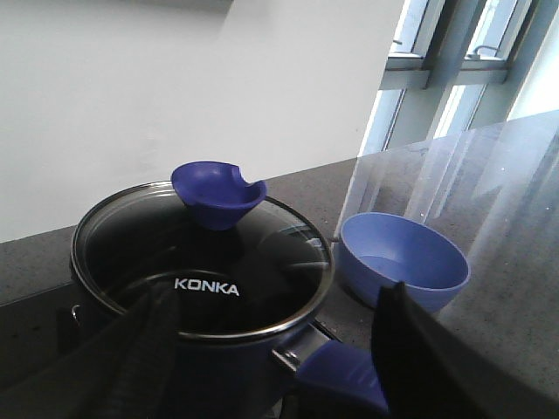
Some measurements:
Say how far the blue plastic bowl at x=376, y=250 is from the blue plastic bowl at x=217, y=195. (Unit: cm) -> 33.8 centimeters.
